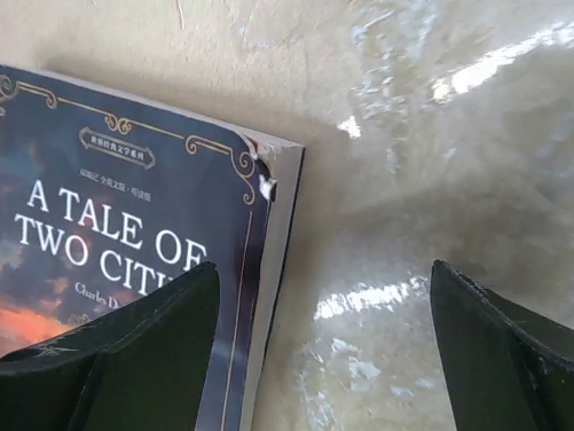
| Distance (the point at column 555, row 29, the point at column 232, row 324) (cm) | 14.2 |
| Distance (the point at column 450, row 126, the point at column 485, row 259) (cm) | 4.5 |
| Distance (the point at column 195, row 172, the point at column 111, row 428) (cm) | 9.9 |
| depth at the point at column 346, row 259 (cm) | 16.8 |
